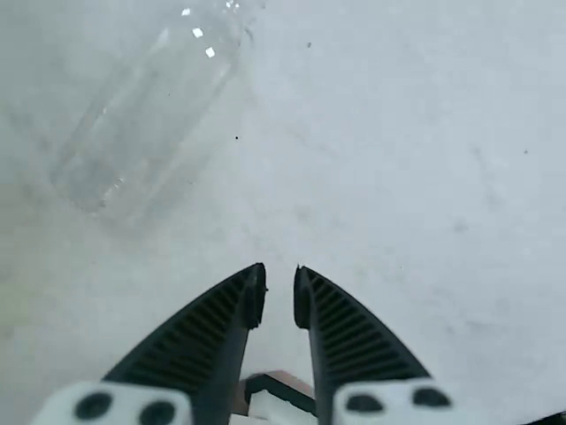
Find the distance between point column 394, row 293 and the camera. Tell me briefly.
The depth of point column 394, row 293 is 0.214 meters.
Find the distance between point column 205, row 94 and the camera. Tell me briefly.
The depth of point column 205, row 94 is 0.178 meters.
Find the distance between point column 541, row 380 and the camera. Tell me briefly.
The depth of point column 541, row 380 is 0.234 meters.
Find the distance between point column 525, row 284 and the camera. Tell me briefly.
The depth of point column 525, row 284 is 0.210 meters.
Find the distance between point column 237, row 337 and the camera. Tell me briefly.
The depth of point column 237, row 337 is 0.110 meters.
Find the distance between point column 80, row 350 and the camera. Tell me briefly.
The depth of point column 80, row 350 is 0.240 meters.
